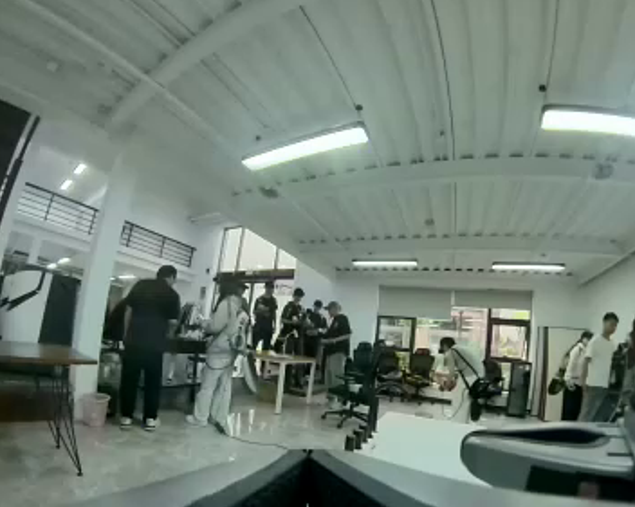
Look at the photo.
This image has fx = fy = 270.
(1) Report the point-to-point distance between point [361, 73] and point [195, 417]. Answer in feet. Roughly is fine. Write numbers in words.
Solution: eleven feet
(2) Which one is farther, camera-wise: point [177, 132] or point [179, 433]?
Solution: point [177, 132]
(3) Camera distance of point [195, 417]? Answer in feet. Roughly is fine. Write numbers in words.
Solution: seven feet
